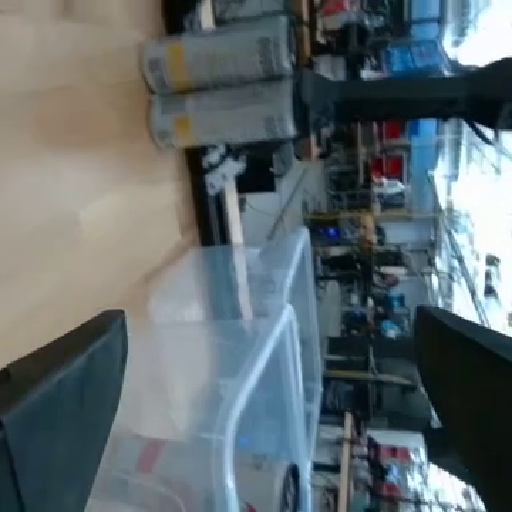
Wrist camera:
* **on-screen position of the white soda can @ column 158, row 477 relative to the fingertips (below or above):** below
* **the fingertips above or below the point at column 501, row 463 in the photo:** above
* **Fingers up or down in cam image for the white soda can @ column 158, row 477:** down
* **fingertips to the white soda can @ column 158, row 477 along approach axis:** 13.1 centimetres
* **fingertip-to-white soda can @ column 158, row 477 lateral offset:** left 4.8 centimetres
